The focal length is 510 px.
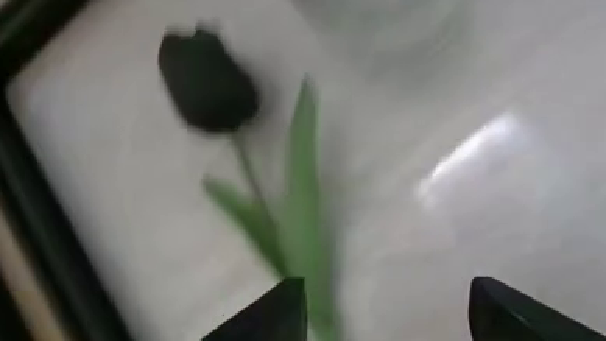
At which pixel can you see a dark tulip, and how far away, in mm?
(207, 81), 206 mm

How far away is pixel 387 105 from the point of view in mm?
214

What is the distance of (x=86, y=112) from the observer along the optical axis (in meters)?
0.269

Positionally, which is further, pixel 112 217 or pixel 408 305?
pixel 112 217

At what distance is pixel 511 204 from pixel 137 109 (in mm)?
181

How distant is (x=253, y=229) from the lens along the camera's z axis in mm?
230

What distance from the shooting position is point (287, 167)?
227 mm

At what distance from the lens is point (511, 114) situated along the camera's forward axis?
19.6cm

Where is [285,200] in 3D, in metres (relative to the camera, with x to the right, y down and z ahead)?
(-0.007, 0.014, 0.226)

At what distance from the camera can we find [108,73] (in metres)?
0.266

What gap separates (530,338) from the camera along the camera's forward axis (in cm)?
7.3

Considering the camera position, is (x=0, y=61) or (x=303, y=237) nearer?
(x=303, y=237)

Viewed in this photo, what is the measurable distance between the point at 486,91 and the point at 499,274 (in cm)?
7.4

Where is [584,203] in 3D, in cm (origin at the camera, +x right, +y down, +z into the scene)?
(10.7, 1.2, 18.3)

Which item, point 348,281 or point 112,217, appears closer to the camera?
point 348,281

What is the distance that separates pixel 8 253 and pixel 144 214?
75 mm

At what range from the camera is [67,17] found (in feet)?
0.915

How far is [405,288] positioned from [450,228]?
31 mm
